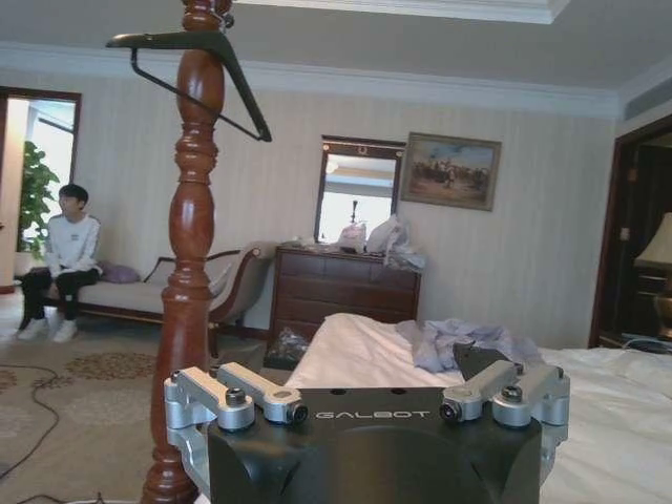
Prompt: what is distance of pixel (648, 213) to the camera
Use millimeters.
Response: About 3333 mm

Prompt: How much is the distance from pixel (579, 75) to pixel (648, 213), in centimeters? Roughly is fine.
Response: About 126 cm

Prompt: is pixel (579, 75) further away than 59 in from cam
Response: Yes

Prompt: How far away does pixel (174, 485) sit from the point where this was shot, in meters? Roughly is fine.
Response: About 0.74 m

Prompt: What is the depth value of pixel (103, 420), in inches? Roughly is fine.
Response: About 76 in

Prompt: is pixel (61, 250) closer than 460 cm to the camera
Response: Yes

